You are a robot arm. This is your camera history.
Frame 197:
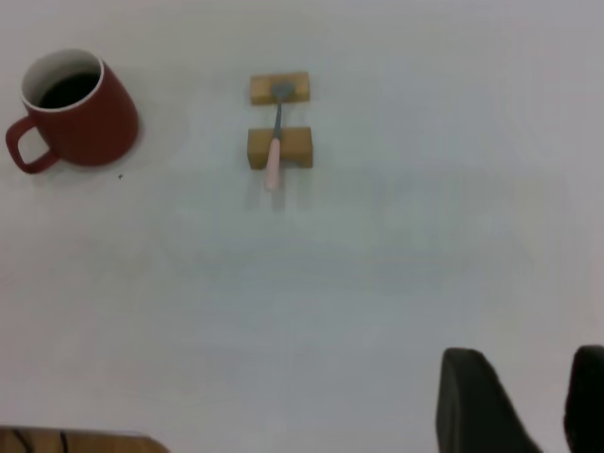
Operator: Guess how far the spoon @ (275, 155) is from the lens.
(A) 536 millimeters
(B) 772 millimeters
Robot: A
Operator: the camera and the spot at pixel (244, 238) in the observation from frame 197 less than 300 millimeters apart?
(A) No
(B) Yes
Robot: A
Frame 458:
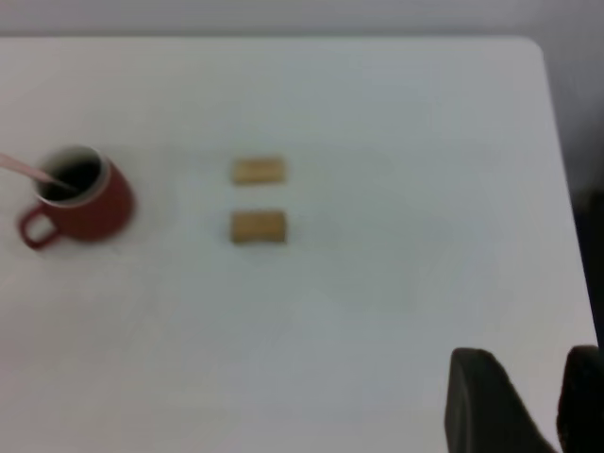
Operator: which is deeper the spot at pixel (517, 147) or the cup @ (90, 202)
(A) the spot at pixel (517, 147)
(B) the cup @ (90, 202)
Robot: A
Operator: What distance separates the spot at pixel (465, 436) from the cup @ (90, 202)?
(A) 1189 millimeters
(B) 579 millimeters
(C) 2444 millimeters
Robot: B
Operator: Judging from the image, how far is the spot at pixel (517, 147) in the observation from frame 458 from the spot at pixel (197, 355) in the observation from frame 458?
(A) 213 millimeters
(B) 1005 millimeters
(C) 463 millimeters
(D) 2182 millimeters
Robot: C
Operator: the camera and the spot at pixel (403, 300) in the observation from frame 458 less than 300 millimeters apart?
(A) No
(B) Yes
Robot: A
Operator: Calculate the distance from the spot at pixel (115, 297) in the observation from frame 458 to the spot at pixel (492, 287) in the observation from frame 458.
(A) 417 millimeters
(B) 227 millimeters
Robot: A
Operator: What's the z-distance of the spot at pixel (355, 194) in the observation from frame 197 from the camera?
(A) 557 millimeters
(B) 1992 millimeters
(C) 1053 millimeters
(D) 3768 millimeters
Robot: A
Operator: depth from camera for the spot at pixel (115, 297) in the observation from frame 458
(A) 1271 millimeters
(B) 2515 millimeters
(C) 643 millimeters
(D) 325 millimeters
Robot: C
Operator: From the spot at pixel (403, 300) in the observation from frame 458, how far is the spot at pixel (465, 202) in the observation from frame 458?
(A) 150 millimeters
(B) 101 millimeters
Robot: A
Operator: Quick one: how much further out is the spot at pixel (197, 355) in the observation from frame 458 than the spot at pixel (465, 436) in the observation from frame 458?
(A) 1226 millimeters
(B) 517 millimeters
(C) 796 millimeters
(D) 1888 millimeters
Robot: B
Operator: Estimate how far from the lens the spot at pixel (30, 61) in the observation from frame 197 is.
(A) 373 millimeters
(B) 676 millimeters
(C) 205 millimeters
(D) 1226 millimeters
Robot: B
